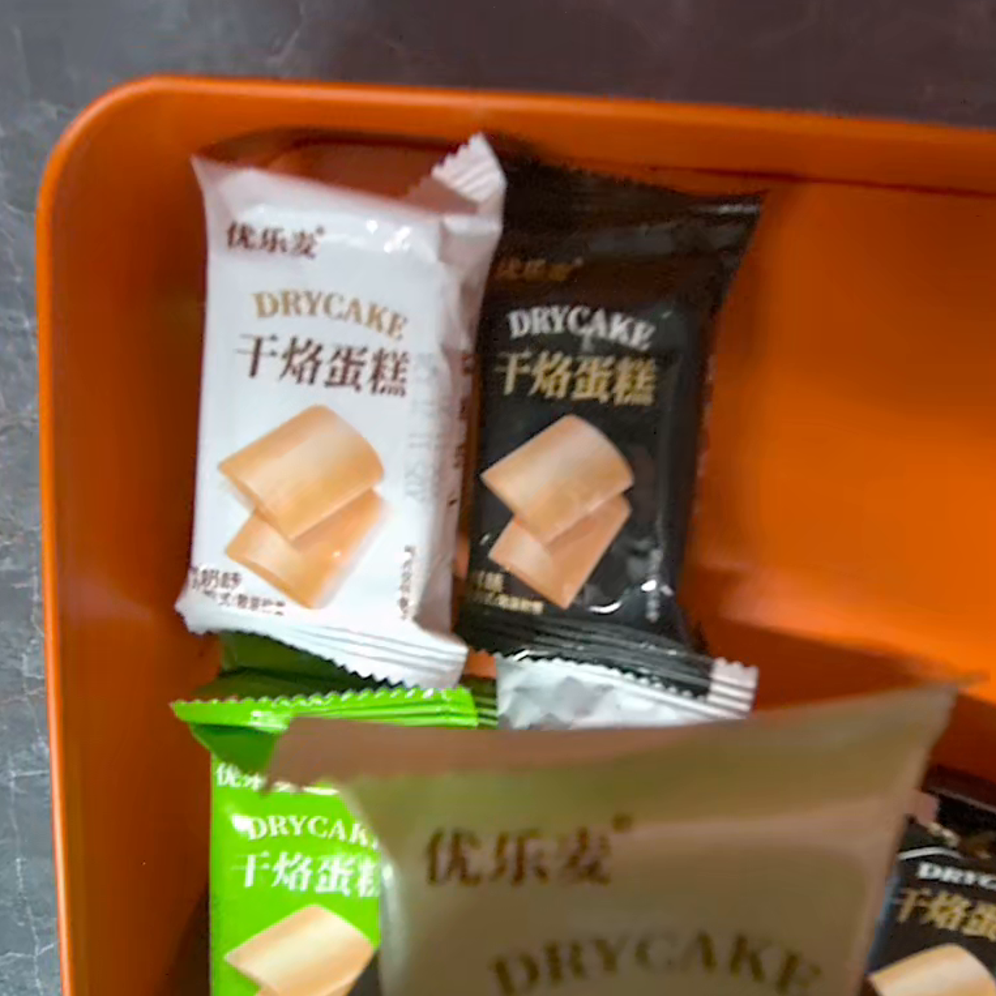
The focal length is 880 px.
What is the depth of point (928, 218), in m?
0.169
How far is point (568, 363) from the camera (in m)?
0.159
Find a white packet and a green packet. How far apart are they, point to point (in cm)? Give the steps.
White packet: at (340, 273), depth ≈ 15.0 cm
Green packet: at (295, 855), depth ≈ 16.9 cm
Gap in the image plane ≈ 10.1 cm
Depth gap = 16.9 − 15.0 = 1.9 cm
Total distance = √(gap in the image plane² + depth gap²) = √(10.1² + 1.9²) = 10.3 cm
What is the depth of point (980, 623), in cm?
18.1
